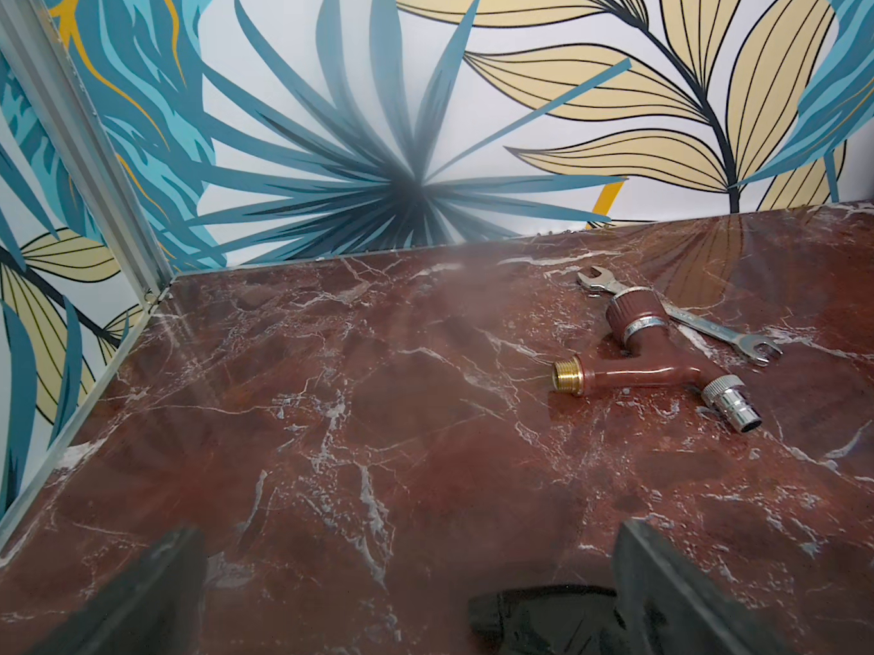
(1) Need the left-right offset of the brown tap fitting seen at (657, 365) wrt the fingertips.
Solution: right: 165 millimetres
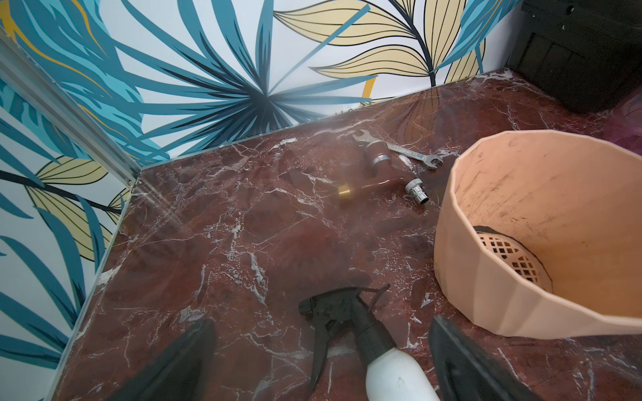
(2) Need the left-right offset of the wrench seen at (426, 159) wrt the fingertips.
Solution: right: 160 millimetres
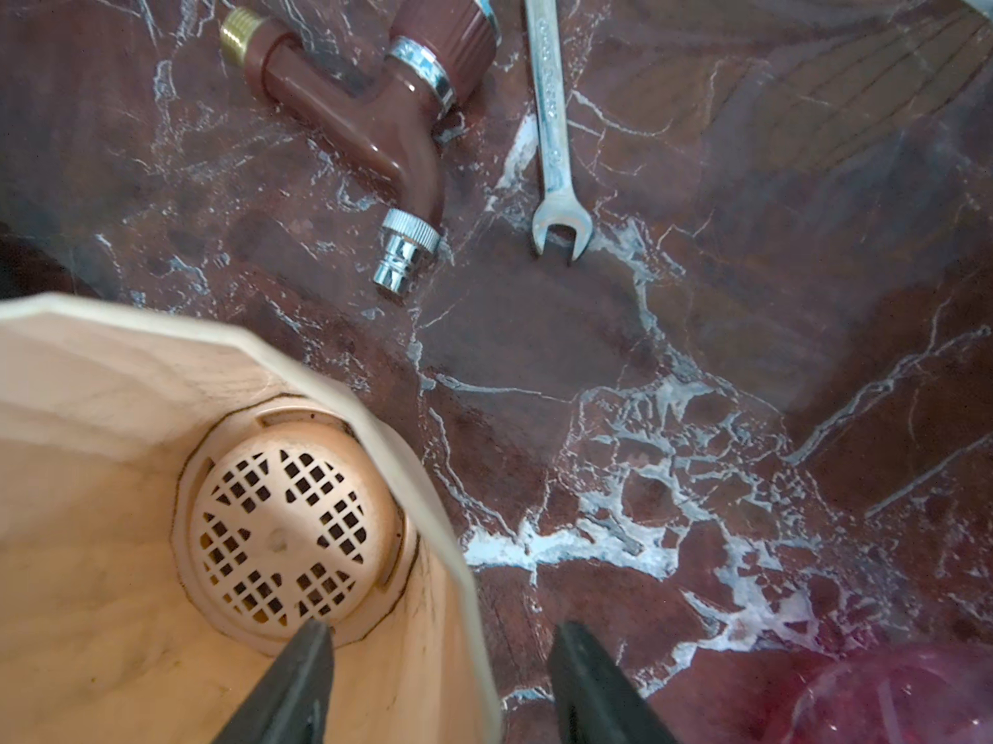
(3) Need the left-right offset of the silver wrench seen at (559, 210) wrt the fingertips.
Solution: right: 49 millimetres
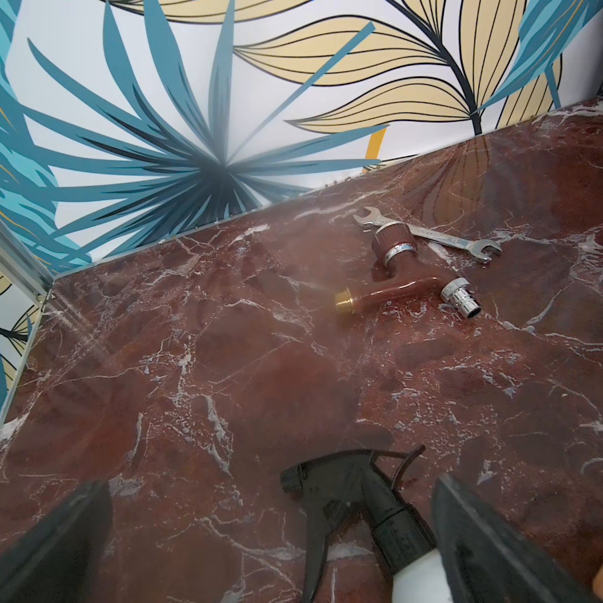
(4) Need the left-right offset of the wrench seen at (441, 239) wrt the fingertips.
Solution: right: 175 millimetres
